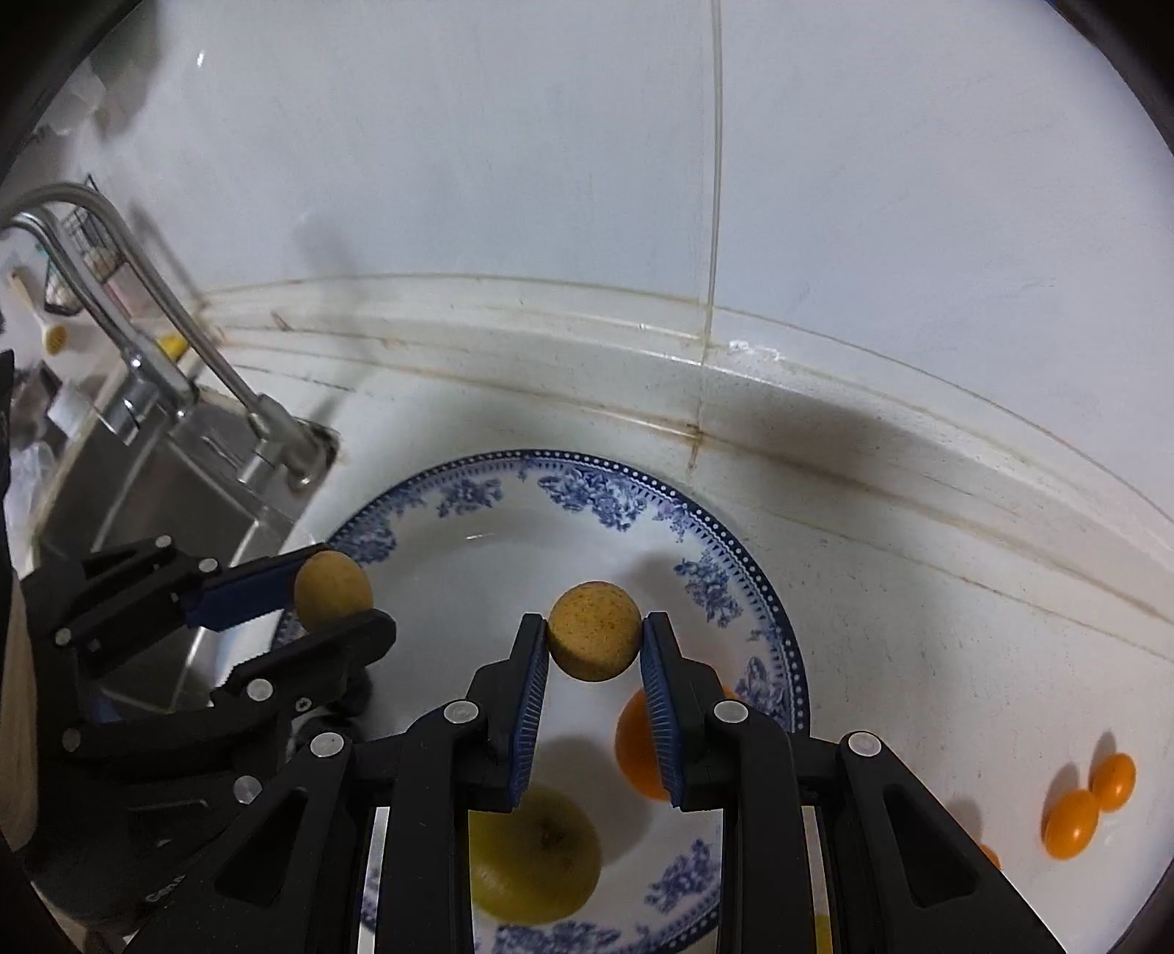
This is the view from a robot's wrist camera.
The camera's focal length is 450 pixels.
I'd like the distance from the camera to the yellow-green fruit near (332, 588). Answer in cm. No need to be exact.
Its depth is about 12 cm.

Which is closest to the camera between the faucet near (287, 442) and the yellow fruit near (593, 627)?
The yellow fruit, it seems.

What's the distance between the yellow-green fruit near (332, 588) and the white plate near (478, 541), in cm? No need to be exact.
About 7 cm.

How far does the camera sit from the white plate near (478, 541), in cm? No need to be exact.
I'd say 18 cm.

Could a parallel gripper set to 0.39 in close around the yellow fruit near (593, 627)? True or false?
False.

